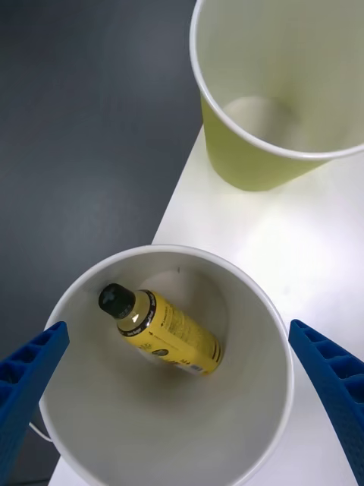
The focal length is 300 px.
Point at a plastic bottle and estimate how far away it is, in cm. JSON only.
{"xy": [167, 330], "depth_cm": 32.3}
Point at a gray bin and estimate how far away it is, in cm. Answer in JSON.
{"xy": [114, 410], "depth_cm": 30.9}
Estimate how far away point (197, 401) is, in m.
0.361
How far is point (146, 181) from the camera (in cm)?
48.3
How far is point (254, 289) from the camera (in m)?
0.236
